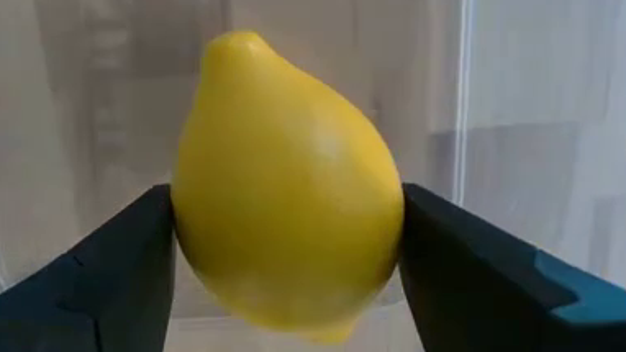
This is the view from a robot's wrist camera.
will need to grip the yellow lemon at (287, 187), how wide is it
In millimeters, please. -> That'd be about 42 millimeters.
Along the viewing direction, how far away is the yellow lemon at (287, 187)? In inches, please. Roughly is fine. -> Estimated at 4 inches.
